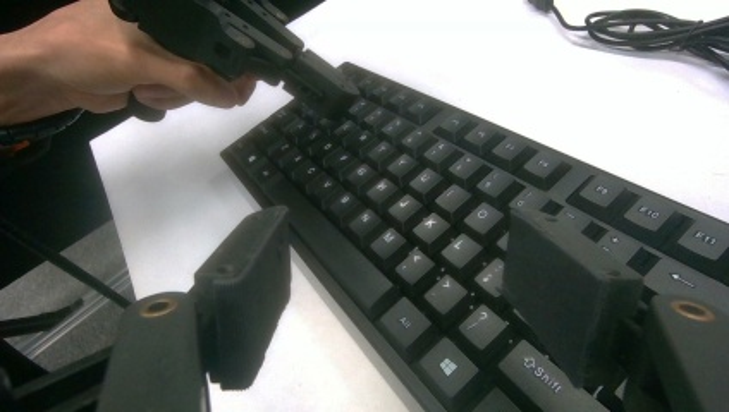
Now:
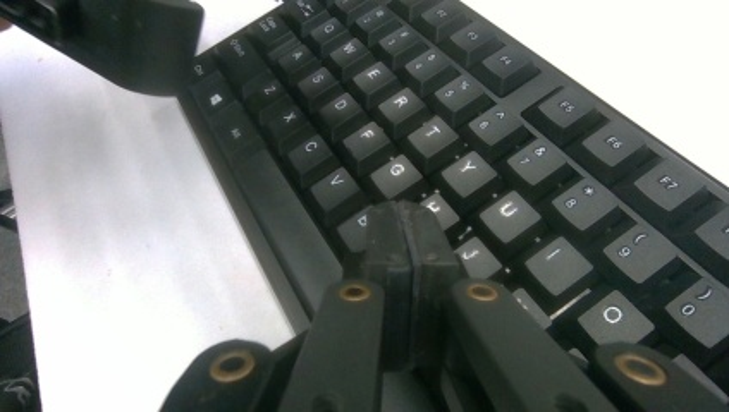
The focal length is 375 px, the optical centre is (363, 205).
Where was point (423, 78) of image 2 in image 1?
[375, 123]
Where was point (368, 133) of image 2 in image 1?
[345, 157]
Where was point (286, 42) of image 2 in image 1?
[293, 120]
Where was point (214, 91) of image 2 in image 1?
[250, 155]
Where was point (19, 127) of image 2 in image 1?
[122, 203]
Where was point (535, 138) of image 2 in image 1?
[439, 141]
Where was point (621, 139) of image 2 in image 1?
[485, 132]
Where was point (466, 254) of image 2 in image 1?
[403, 204]
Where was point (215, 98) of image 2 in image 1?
[251, 158]
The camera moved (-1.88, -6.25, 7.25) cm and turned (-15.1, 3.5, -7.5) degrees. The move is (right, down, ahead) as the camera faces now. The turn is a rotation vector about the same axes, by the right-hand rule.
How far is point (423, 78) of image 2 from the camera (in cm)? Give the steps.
In image 1: (375, 123)
Lens distortion: small
With the camera's turn undone = (375, 123) rotated by (15.1, -3.5, 7.5) degrees = (371, 12)
Parallax in y = 12 - 78 = -66 px
Pixels from centre = 12 - 205 = -193 px
Depth = (focal length · move down - pixels from centre · move ahead) / parallax = (375 · (-6.25) - (-193) · 7.25) / (-66) = (-2343.75 - (-1399.25)) / (-66) = -944.5 / (-66) = 14.3 cm
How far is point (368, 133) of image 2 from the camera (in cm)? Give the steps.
In image 1: (345, 157)
Lens distortion: small
With the camera's turn undone = (345, 157) rotated by (15.1, -3.5, 7.5) degrees = (333, 47)
Parallax in y = 47 - 133 = -86 px
Pixels from centre = 47 - 205 = -158 px
Depth = (focal length · move down - pixels from centre · move ahead) / parallax = (375 · (-6.25) - (-158) · 7.25) / (-86) = (-2343.75 - (-1145.5)) / (-86) = -1198.25 / (-86) = 13.9 cm
